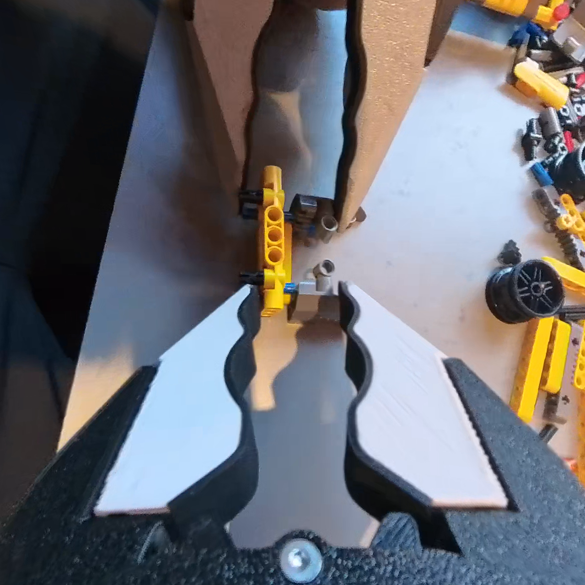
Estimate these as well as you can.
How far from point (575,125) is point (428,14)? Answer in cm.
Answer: Around 16.8 centimetres
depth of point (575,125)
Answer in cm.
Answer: Around 23.2 centimetres
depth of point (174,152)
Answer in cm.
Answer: Around 17.8 centimetres
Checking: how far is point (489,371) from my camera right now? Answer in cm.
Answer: Around 18.5 centimetres
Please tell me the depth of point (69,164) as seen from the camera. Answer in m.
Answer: Around 0.278 metres
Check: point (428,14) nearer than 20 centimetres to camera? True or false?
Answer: True
